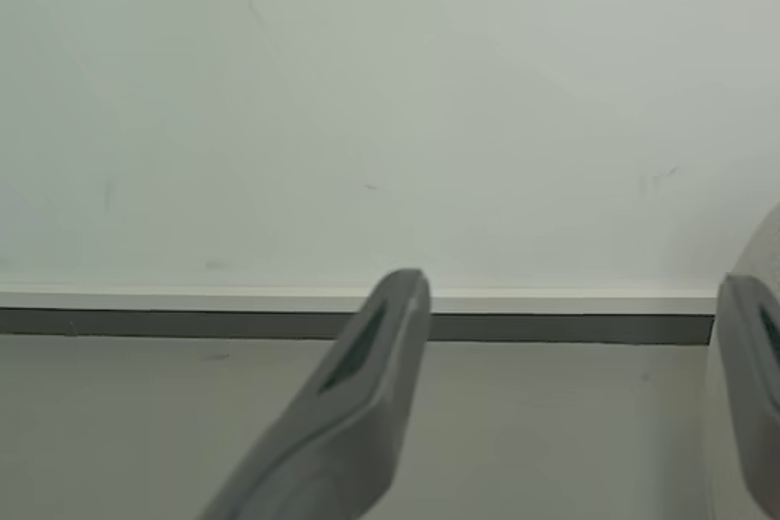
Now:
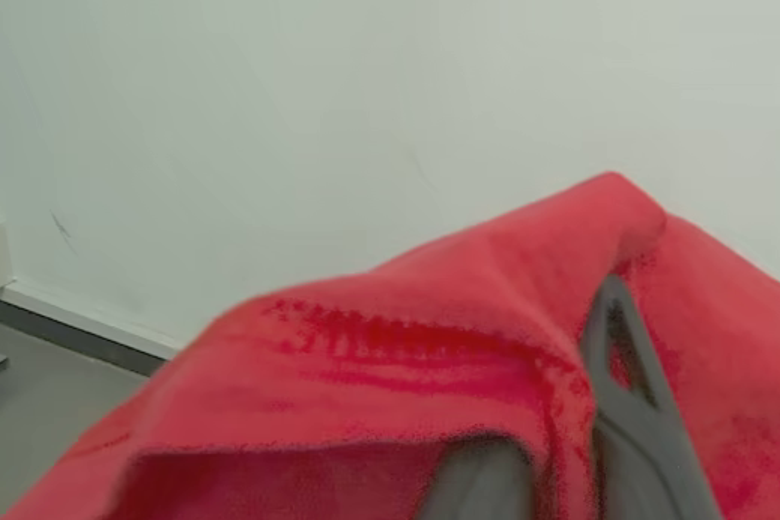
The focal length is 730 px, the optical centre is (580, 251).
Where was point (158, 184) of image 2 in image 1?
out of view
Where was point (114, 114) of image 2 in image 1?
out of view
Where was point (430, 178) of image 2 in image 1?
[274, 26]
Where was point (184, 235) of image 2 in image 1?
[29, 167]
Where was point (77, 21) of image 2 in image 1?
out of view
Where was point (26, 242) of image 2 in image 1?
out of view
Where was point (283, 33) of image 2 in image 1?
out of view
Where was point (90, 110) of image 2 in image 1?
out of view
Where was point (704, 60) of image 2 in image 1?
out of view
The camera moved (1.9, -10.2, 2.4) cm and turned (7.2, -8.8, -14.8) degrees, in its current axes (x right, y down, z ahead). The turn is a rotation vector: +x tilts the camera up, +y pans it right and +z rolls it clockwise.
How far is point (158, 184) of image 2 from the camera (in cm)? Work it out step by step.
In image 1: out of view, so can't triangulate
Depth by eye: about 81.0 cm
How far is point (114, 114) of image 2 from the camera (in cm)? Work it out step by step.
In image 1: out of view, so can't triangulate
Depth by eye: about 79.0 cm
